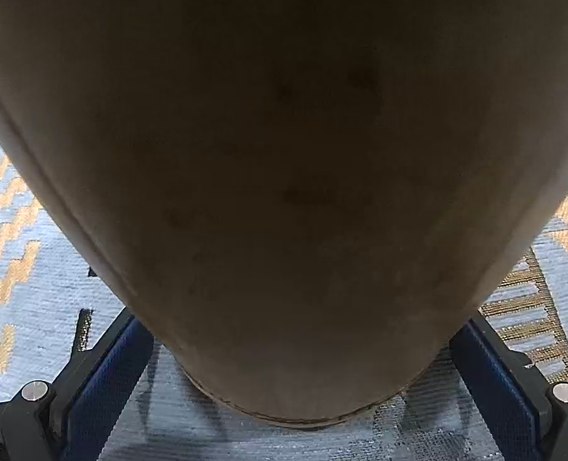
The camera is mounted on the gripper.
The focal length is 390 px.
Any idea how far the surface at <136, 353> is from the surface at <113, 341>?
1.0 centimeters
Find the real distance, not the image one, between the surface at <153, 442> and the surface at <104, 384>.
3.2 centimeters
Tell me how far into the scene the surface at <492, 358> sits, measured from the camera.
8.1 centimeters
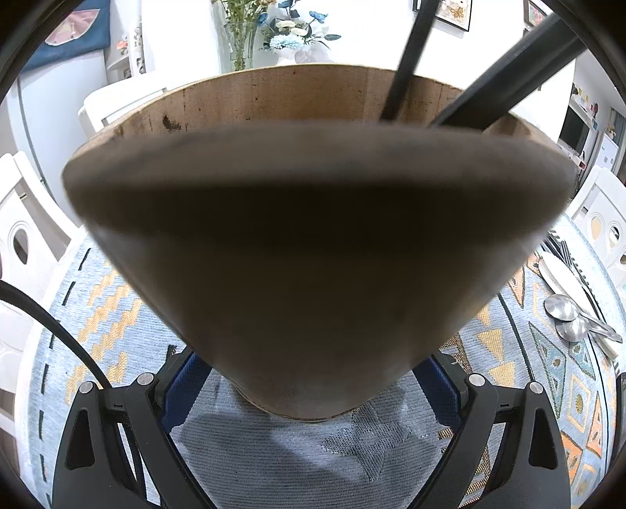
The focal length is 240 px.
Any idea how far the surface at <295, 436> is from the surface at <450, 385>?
7.5 centimeters
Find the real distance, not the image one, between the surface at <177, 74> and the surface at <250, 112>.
78.8 centimeters
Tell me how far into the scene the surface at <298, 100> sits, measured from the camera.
7.1 centimeters
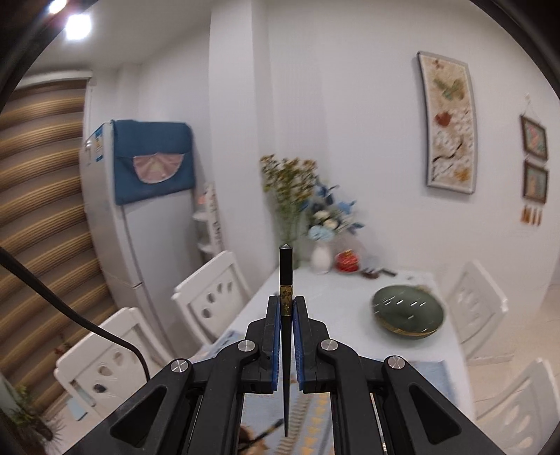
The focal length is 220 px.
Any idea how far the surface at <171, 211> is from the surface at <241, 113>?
62.9 centimeters
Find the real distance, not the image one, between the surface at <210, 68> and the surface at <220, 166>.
50.9 centimeters
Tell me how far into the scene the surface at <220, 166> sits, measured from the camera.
87.5 centimeters
